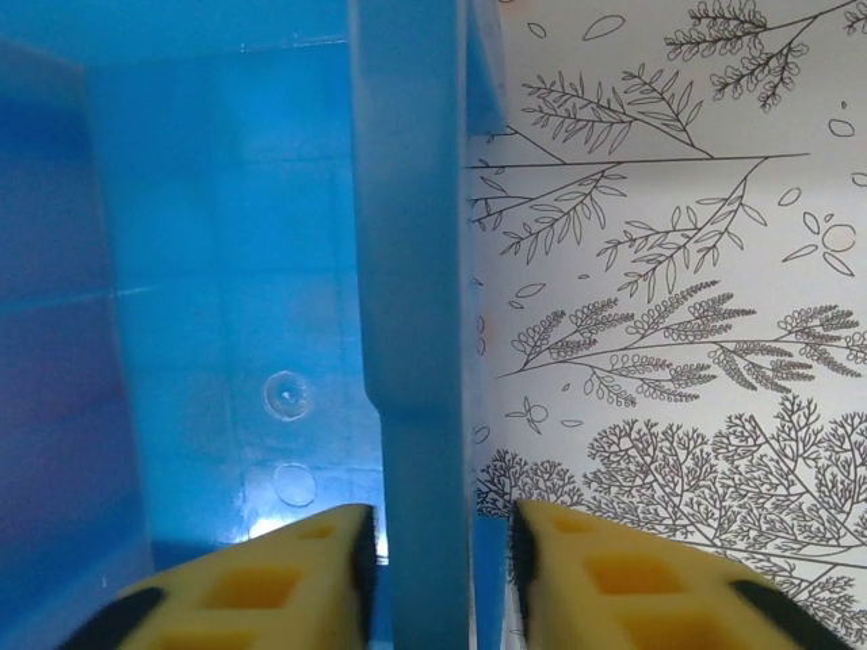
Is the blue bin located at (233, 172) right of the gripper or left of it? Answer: left
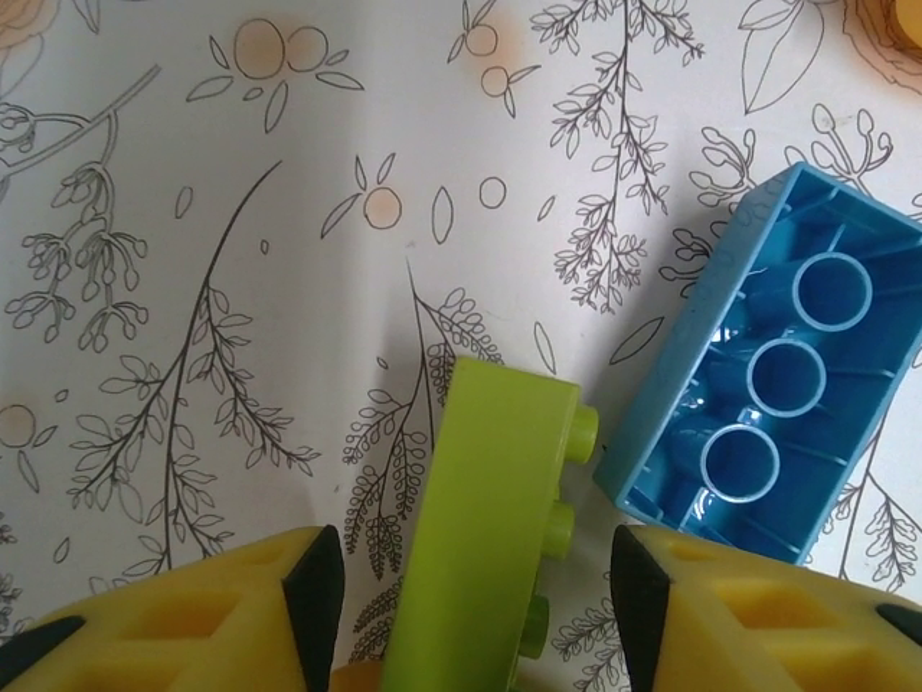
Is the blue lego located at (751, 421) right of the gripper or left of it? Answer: right
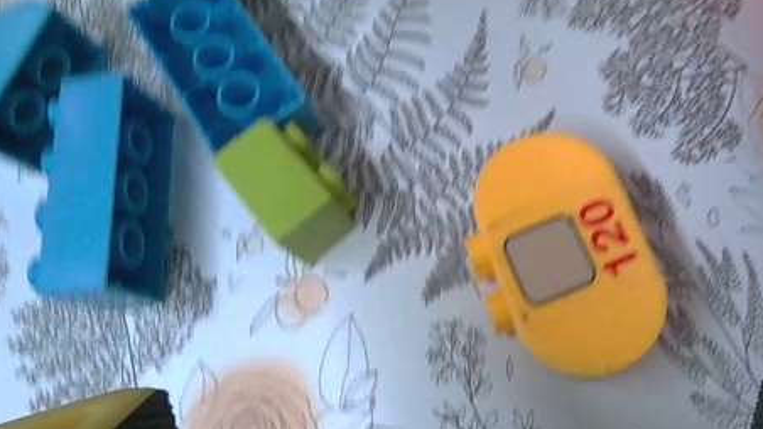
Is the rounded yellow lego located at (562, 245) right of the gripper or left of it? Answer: right
